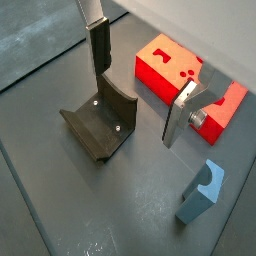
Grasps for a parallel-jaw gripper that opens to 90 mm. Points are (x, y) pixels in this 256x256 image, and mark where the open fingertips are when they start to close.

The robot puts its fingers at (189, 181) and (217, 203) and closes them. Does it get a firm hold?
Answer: Yes

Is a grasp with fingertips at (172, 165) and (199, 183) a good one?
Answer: No

